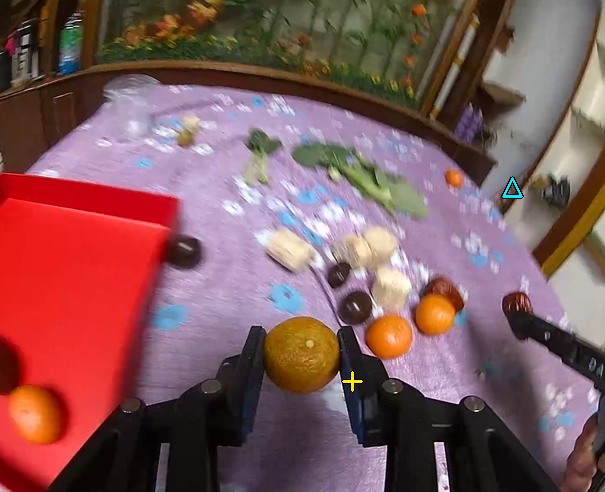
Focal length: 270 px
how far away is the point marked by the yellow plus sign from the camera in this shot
8 cm.
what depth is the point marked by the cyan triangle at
116 cm.
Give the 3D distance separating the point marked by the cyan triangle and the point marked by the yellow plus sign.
162 cm.
